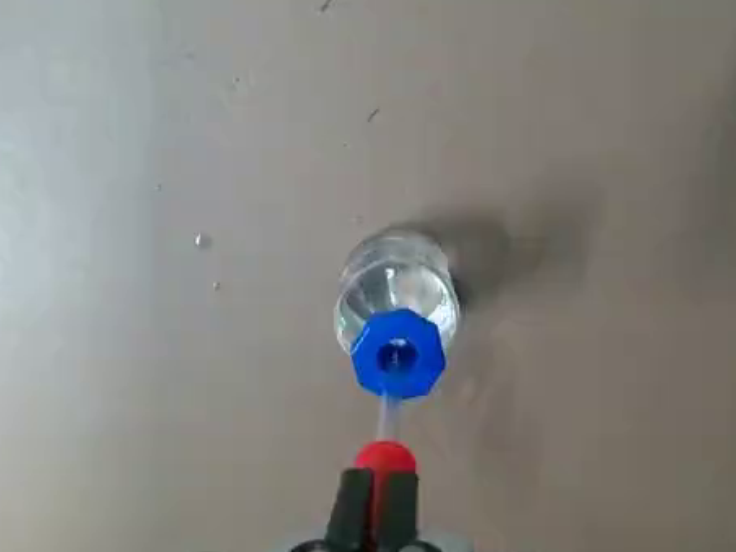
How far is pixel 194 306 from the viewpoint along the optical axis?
350 mm

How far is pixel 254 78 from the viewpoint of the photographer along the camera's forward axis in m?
0.312

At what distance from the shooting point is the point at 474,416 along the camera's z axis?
368 millimetres

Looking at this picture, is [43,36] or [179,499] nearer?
[43,36]

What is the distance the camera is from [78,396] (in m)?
0.369

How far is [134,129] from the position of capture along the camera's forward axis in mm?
321

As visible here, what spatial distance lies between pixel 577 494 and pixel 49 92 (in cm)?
36.9

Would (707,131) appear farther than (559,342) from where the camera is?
No

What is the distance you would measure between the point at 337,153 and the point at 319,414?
0.494 feet

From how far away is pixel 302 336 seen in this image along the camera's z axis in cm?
35.4

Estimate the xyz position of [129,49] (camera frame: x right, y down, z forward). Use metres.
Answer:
(-0.113, -0.108, 0.309)

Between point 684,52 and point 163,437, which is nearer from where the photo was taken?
point 684,52

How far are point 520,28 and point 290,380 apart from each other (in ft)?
0.732

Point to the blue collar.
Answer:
(394,354)

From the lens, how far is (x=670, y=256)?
1.095ft

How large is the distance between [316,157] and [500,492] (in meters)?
0.231

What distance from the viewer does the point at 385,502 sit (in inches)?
5.16

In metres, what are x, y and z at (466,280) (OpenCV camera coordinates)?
(0.054, 0.003, 0.341)
